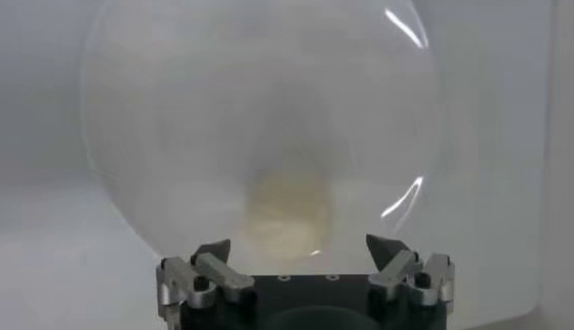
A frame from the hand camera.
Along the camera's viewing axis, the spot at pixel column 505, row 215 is 39.9 cm out.
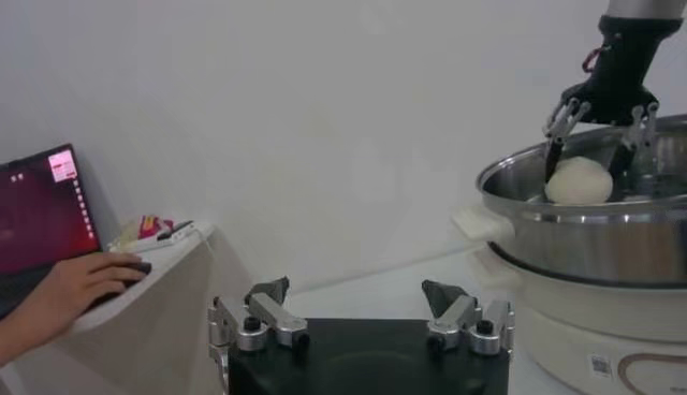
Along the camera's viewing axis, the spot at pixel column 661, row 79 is 63.1 cm out.
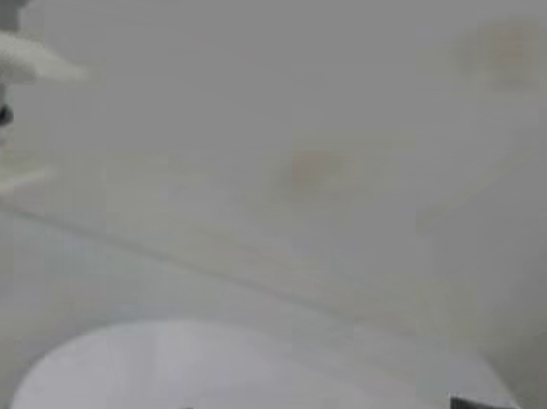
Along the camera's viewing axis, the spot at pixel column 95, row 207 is 69.6 cm out.
